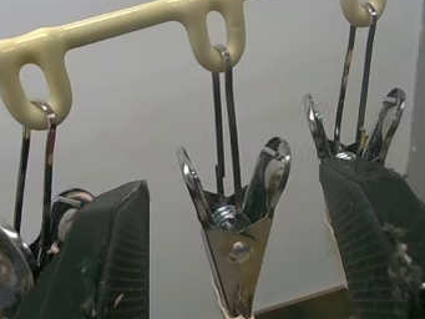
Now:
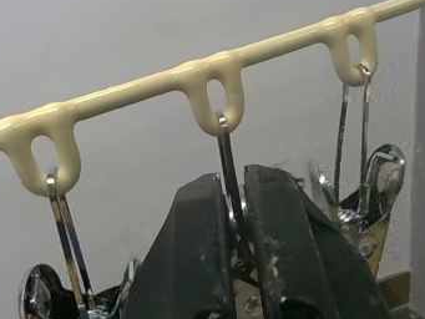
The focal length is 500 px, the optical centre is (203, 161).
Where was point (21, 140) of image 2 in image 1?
[9, 66]
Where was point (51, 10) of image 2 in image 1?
out of view
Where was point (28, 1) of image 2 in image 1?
out of view
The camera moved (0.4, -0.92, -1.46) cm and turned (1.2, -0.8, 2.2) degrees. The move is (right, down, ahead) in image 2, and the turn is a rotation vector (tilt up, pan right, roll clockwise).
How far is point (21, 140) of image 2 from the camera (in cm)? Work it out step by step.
In image 1: (9, 66)
Lens distortion: small
With the camera's turn undone = (9, 66) rotated by (-1.2, 0.8, -2.2) degrees = (14, 85)
Disparity in y = 85 - 140 = -55 px
Pixels from centre = 85 - 161 = -76 px
Depth = (focal length * move down - pixels from centre * move ahead) / disparity = (500 * (-0.92) - (-76) * (-1.46)) / (-55) = (-460 - 110.96) / (-55) = -570.96 / (-55) = 10.4 cm
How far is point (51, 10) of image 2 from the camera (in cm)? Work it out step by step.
In image 1: out of view, so can't triangulate
Depth by eye ≈ 62.6 cm
